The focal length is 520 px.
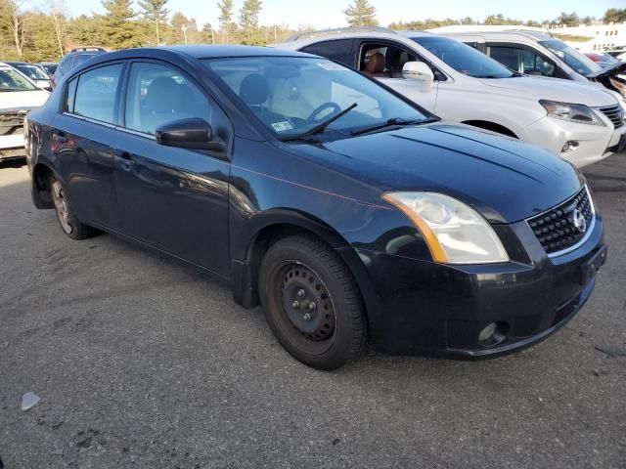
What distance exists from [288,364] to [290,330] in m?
0.19

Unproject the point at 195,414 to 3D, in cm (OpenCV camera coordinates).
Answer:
(-55, 84, 240)

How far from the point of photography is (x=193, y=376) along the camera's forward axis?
270 centimetres

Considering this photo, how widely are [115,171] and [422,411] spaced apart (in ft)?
8.29

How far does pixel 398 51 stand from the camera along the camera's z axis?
6332mm

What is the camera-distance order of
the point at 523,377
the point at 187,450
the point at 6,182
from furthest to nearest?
the point at 6,182 → the point at 523,377 → the point at 187,450

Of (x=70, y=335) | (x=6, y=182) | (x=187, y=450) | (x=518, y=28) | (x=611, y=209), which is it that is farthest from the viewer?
(x=518, y=28)

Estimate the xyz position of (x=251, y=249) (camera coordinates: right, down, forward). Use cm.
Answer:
(-33, 8, 280)

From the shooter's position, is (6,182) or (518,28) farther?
(518,28)

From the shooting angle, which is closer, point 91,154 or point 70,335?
point 70,335

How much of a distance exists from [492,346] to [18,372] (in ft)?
7.93

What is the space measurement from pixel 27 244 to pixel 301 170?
135 inches

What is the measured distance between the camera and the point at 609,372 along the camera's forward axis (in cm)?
263

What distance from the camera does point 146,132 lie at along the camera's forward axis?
3375 mm

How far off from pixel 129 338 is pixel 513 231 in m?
2.23

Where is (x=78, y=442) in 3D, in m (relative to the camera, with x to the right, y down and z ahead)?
(-1.01, 0.90, 2.24)

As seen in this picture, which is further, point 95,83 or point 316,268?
point 95,83

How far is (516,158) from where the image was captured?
2.72m

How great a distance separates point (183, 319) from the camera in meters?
3.30

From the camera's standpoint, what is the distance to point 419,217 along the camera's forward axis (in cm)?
220

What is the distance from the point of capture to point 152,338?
3.08 metres

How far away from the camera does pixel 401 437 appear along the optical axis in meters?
2.23

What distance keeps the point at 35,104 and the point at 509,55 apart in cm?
805
